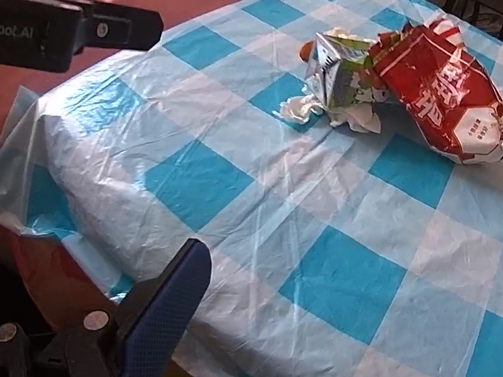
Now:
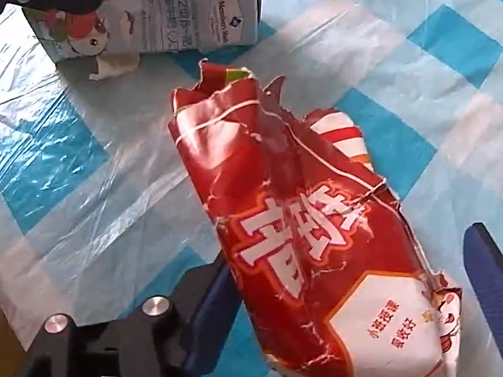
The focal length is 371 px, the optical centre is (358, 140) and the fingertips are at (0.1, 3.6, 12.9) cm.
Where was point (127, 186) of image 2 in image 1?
[274, 196]
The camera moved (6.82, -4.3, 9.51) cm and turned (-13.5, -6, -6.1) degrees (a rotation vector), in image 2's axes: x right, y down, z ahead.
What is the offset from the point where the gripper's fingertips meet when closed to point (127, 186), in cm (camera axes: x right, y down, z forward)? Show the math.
In image 1: (274, 196)
Lens distortion: too large to triangulate
Depth by eye ≈ 13.2 cm
Right of the camera ≈ -9.7 cm
Down from the camera ≈ 2.0 cm
Offset = (right, down, depth) - fingertips = (-9.7, 2.0, 13.2) - (0.1, 3.6, 12.9) = (-9.8, -1.6, 0.3) cm
Between the fingers? no
